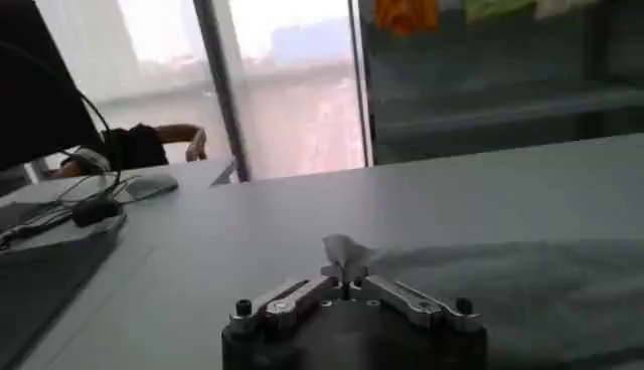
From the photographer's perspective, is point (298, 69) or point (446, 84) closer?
point (446, 84)

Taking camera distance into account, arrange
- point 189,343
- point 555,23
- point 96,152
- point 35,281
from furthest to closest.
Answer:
1. point 96,152
2. point 555,23
3. point 35,281
4. point 189,343

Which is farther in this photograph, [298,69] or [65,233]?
[298,69]

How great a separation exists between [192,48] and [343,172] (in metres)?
1.392

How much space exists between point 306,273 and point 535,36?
4.818 ft

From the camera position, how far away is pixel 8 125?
0.665m

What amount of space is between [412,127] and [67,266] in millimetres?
950

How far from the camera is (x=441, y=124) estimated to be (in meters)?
1.068

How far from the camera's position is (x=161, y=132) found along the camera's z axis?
164.2 centimetres

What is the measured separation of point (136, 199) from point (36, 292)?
0.901 feet

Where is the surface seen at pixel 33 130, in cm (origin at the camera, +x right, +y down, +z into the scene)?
(-61.9, -12.6, 70.4)

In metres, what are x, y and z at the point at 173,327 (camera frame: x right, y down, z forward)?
(-0.142, 0.131, 0.313)

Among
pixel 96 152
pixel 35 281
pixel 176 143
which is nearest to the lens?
pixel 35 281

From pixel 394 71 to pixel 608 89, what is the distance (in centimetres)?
74.2

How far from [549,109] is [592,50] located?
52.3 centimetres

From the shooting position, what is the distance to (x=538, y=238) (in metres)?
0.350

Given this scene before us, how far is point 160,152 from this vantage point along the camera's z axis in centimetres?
160.6

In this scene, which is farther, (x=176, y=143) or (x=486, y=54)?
(x=176, y=143)

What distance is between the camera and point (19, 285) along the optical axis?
404 millimetres

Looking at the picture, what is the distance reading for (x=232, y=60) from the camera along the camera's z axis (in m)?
1.629

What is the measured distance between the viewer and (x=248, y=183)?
63.6 cm

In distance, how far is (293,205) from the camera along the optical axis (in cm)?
51.6

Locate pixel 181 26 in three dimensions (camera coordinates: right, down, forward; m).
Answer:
(-0.685, -0.787, 1.594)
